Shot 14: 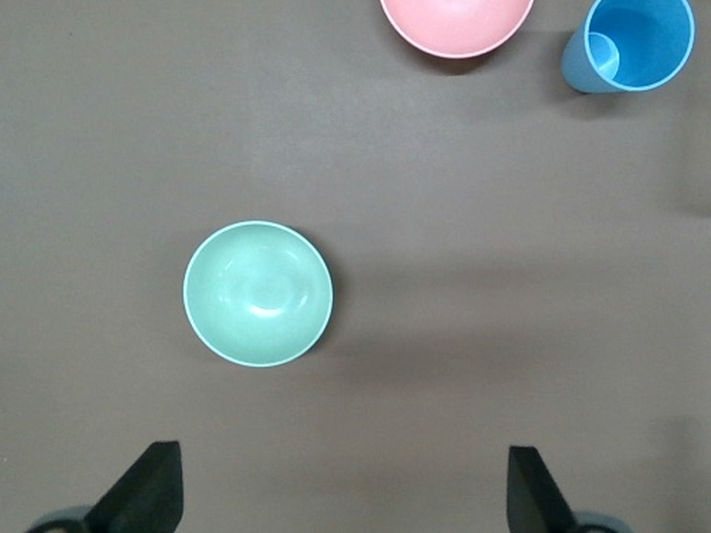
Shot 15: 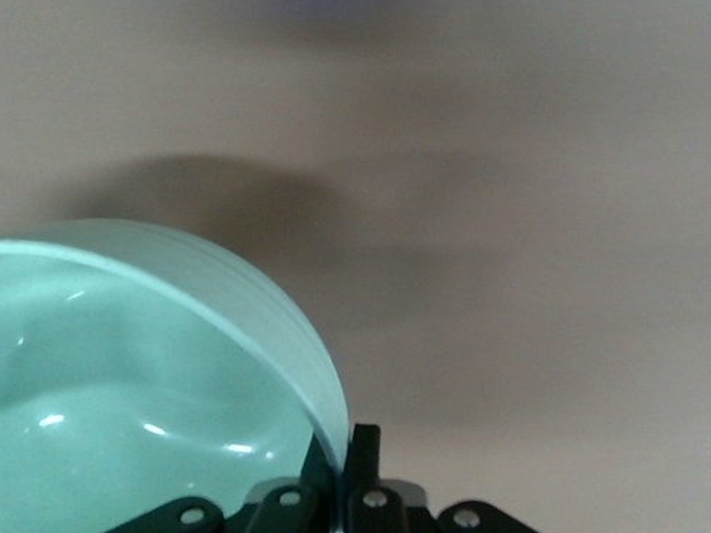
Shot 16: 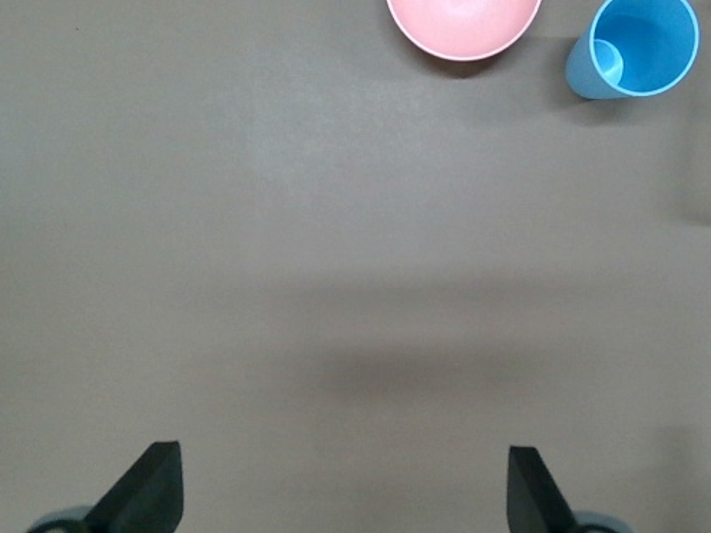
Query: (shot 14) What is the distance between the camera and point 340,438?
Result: around 58.5 centimetres
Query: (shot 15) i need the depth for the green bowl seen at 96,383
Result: around 18.9 centimetres
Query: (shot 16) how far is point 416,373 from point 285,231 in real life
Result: around 19.4 centimetres
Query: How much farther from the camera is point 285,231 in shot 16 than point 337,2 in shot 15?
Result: 38.8 centimetres
